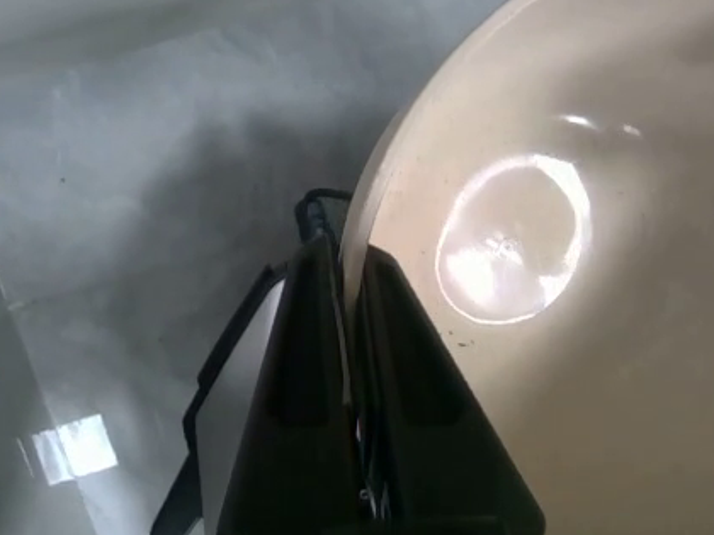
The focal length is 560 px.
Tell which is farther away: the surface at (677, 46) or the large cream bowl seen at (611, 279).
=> Probably the large cream bowl seen at (611, 279).
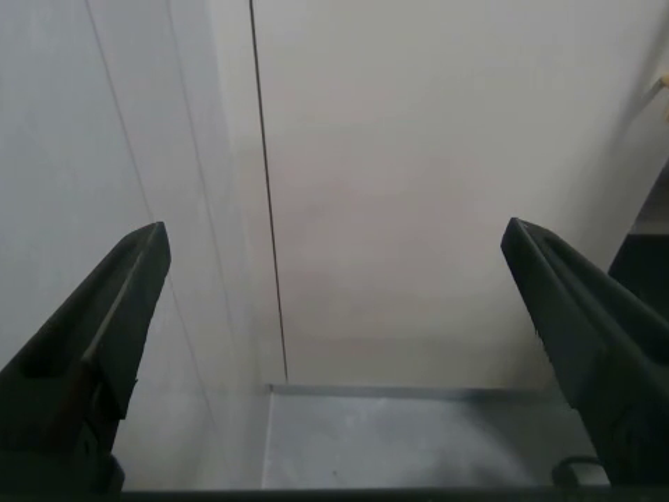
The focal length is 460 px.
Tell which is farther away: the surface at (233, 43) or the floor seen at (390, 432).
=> Probably the floor seen at (390, 432).
